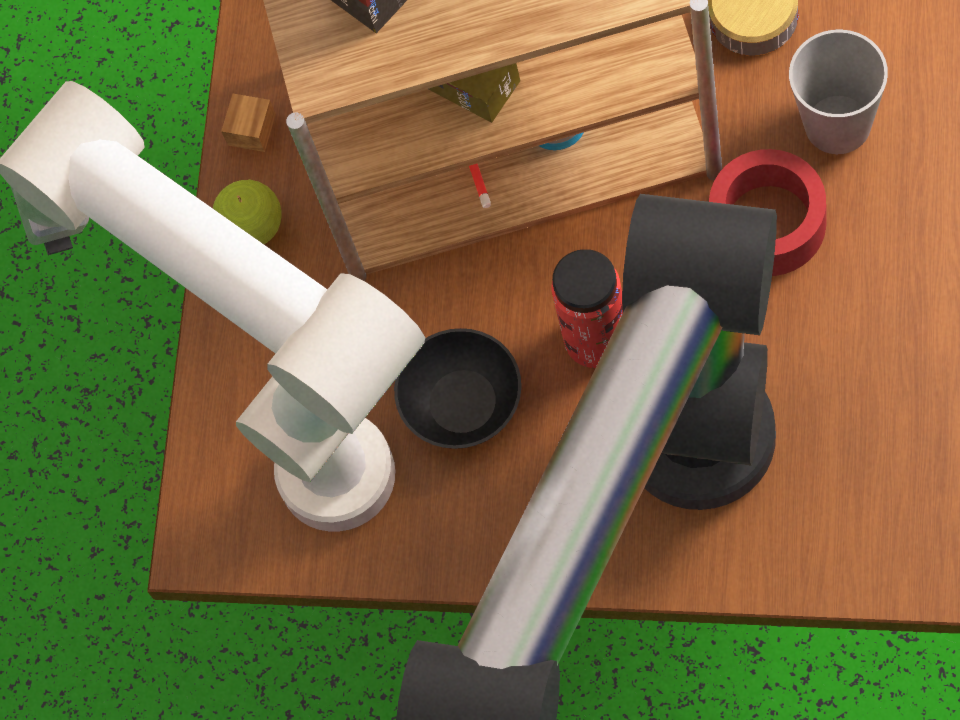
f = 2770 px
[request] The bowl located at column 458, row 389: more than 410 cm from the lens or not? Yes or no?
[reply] No.
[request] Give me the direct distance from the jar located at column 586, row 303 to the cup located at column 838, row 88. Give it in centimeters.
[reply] 37 cm.
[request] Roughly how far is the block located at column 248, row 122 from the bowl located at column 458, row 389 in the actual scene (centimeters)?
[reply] 34 cm.
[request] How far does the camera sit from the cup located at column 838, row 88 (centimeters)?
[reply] 260 cm.
